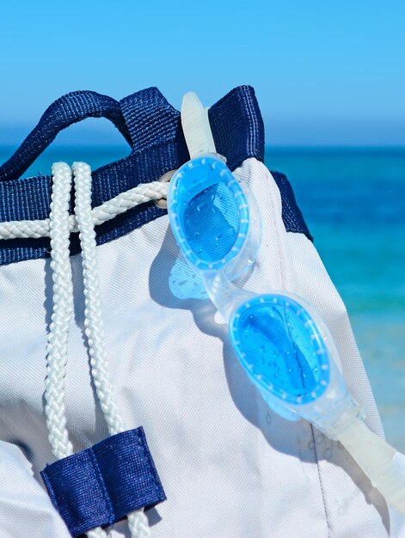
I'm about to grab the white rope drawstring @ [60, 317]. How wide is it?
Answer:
0.01 meters
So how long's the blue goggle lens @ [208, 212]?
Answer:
0.06 meters
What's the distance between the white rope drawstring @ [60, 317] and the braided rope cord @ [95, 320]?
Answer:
0.02 meters
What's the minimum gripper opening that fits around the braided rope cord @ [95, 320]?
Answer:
0.01 meters
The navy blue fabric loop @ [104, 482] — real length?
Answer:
0.06 meters
